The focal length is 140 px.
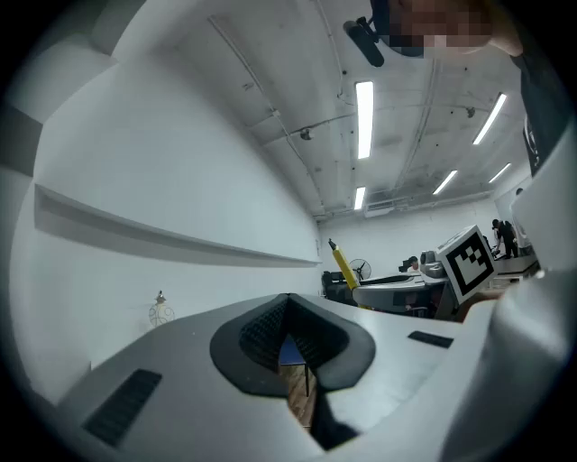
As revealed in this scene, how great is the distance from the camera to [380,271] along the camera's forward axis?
3668 mm

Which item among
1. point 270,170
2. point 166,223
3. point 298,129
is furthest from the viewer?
point 270,170

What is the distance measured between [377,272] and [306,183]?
11.341 feet

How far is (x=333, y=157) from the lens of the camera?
8.086 ft

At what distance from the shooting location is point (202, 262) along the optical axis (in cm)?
90.3

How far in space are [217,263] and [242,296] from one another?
42.2cm

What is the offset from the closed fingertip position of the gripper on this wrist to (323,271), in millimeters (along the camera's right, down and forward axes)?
(1212, 1399, 4373)

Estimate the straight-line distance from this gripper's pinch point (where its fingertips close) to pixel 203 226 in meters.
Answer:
0.892

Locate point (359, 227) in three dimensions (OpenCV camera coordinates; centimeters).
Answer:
(247.6, -4.2, 438.8)

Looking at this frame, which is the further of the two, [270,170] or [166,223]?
[270,170]

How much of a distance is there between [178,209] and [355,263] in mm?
4427

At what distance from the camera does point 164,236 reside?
0.674m

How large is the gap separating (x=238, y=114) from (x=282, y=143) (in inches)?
32.32

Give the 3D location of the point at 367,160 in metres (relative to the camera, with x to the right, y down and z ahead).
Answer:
(1.771, -1.535, 2.584)

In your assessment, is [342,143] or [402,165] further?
[402,165]

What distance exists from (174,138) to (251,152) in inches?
41.25

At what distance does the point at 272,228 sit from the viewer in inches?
67.20

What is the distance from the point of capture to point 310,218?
4009 millimetres

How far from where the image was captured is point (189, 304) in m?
0.726

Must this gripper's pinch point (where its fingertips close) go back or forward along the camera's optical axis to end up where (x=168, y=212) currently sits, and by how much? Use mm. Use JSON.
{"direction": "forward", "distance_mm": 483}

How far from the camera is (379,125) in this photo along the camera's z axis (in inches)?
70.64

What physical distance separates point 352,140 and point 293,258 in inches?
93.74

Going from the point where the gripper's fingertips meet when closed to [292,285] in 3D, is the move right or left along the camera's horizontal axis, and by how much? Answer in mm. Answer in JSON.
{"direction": "right", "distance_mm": 77}

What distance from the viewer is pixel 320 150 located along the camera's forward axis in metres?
2.289

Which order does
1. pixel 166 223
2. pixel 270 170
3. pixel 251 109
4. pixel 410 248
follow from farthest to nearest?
pixel 410 248
pixel 270 170
pixel 251 109
pixel 166 223

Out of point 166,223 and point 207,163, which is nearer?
point 166,223

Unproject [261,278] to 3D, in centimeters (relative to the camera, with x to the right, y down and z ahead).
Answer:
(-30.8, 59.0, 155.3)
